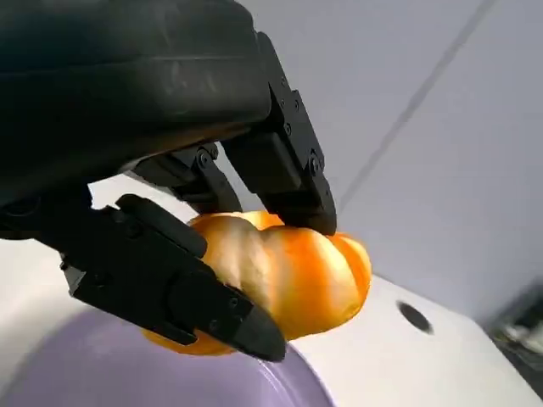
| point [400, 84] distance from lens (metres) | 0.401 |
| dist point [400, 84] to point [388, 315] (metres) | 0.296 |
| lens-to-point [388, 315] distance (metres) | 0.443 |
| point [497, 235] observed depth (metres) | 0.485 |
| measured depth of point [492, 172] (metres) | 0.444 |
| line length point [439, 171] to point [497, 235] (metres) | 0.143 |
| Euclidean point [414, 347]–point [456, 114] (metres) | 0.293 |
